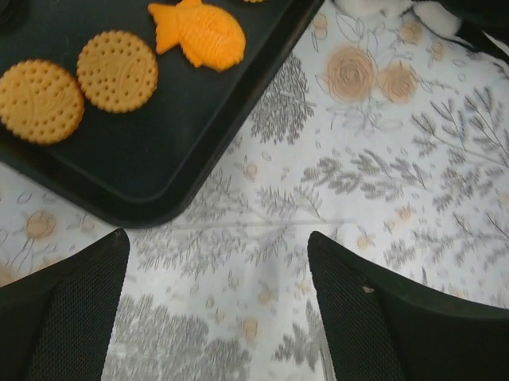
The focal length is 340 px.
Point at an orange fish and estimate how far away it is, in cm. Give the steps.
Location: (196, 24)
Opposite edges: (156, 26), (245, 41)
Size in pixels = √((245 − 156)² + (41 − 26)²) = 90 px
True size ≈ 5.5 cm
Depth = focal length × true size / size in pixels = 340 × 5.5 / 90 = 20.8 cm
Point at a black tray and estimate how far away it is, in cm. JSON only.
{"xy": [132, 164], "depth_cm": 22.5}
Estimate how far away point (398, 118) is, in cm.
25.9
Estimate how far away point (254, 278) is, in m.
0.254
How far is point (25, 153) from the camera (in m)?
0.200
